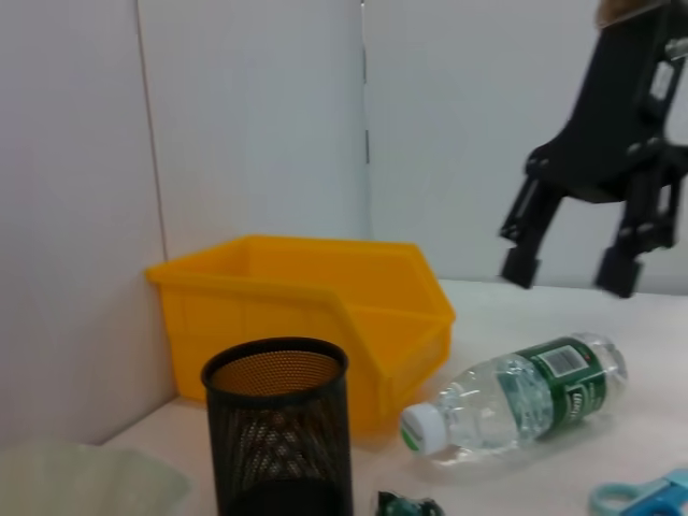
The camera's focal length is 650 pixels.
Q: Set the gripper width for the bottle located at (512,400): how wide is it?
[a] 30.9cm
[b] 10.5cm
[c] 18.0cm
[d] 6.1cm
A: d
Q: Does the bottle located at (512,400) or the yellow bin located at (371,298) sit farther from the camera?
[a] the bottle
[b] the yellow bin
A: b
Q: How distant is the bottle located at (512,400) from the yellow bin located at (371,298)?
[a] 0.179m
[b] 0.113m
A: a
